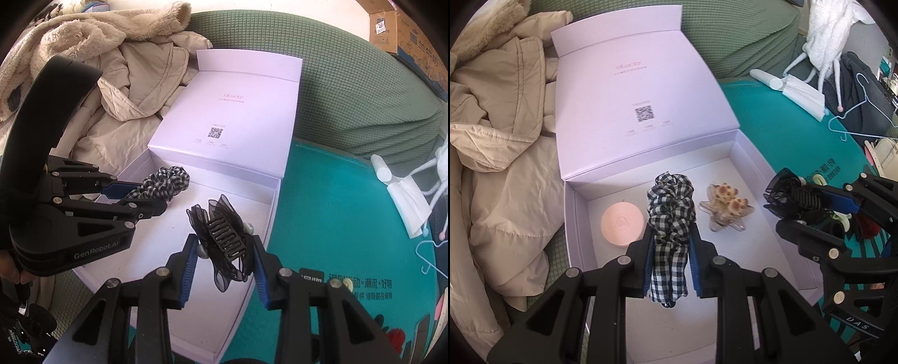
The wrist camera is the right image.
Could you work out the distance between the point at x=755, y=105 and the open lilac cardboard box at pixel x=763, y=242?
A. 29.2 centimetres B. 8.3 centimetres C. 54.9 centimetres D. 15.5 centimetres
A.
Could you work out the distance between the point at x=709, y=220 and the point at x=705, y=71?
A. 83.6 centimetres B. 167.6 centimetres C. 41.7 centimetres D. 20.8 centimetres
D.
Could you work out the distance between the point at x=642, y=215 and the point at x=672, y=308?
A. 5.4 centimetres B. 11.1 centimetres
B.
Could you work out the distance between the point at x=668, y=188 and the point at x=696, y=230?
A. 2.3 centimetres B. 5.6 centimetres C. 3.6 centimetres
C.
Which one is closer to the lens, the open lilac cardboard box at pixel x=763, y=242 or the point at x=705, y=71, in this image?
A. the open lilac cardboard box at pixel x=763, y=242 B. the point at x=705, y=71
A.
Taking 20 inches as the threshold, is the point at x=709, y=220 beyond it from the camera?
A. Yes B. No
B.
